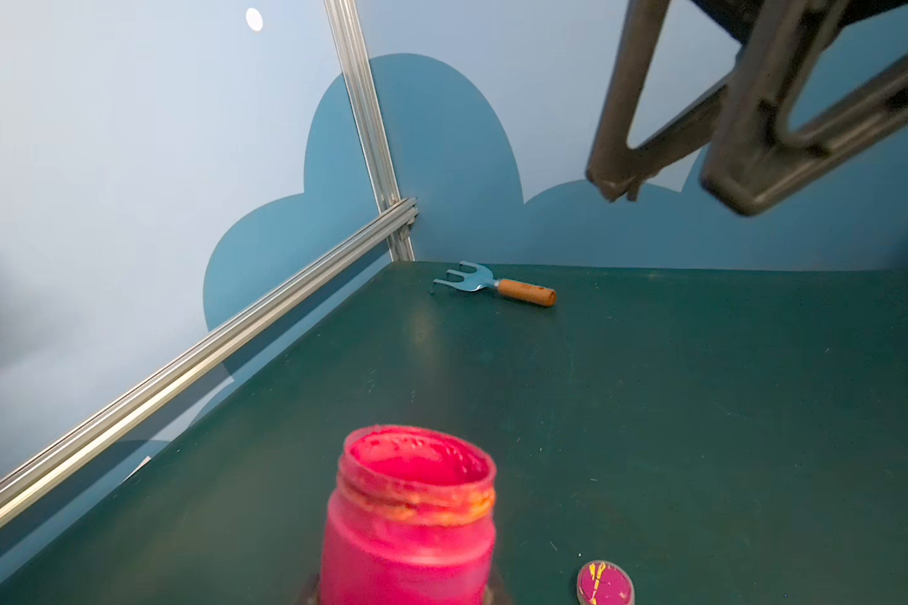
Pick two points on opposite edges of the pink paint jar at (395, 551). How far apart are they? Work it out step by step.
Actual span ≈ 2.8 cm
Edges: (324, 542), (490, 563)
Apparent span = √((490 − 324)² + (563 − 542)²) = 167 px
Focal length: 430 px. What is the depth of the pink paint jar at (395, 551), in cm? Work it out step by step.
Distance = focal length × actual span ÷ apparent span = 430 × 2.8 ÷ 167 = 7.2 cm
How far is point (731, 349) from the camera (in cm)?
42.2
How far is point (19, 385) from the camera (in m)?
0.434
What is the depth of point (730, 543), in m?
0.285
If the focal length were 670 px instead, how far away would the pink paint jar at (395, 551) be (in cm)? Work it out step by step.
Distance = focal length × actual span ÷ apparent span = 670 × 2.8 ÷ 167 = 11.2 cm
